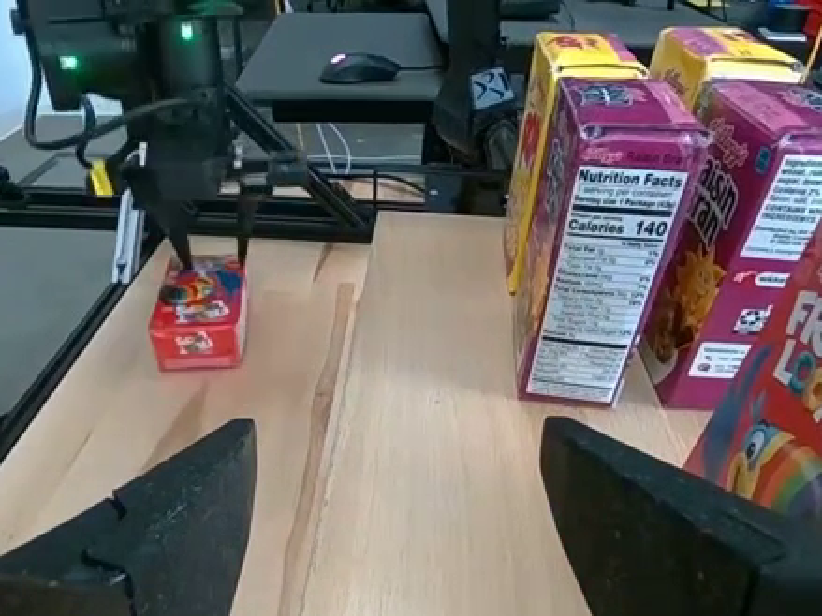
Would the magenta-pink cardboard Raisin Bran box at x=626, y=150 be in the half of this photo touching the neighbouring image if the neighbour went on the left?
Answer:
no
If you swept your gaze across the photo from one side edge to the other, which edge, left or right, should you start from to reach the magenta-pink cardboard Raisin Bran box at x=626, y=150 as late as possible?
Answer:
left
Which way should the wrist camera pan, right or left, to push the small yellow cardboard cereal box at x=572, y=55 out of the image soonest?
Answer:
left
